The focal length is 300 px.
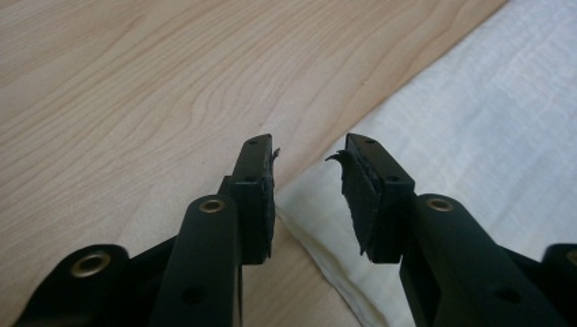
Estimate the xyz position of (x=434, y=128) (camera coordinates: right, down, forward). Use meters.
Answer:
(0.077, -0.018, 0.156)

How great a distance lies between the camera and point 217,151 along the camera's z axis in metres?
0.15

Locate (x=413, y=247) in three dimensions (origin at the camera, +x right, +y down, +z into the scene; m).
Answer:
(0.031, 0.021, 0.073)

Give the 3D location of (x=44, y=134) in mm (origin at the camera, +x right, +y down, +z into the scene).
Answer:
(-122, -15, 146)

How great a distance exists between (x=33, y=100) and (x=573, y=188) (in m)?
0.28

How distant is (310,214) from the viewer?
0.448 ft

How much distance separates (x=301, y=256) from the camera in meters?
0.13

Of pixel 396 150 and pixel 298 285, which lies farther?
pixel 396 150

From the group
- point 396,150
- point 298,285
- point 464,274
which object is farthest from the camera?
point 396,150

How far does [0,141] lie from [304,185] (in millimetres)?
150

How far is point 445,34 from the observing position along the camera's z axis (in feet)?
0.59

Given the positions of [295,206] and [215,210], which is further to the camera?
[295,206]

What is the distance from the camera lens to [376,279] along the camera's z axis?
127 millimetres

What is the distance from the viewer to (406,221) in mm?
78

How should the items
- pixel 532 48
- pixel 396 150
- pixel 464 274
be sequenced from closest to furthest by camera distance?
pixel 464 274, pixel 396 150, pixel 532 48

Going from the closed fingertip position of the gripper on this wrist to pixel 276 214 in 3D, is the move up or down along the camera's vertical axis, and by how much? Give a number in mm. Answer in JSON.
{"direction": "down", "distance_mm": 21}

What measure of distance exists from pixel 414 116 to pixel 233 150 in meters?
0.10

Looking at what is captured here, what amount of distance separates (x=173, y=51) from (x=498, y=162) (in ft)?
0.61

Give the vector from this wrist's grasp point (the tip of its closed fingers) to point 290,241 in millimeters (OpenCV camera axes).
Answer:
(-9, 33, 20)

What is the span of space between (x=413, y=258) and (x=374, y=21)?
15.8 centimetres

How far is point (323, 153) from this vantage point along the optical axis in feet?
0.49

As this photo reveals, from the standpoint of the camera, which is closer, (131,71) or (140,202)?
(140,202)

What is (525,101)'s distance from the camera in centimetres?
16.4

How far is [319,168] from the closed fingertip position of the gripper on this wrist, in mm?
34

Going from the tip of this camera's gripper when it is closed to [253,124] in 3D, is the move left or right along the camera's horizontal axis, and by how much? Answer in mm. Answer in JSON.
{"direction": "left", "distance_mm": 28}

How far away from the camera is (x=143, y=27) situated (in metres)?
0.17

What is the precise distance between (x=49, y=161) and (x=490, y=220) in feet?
0.70
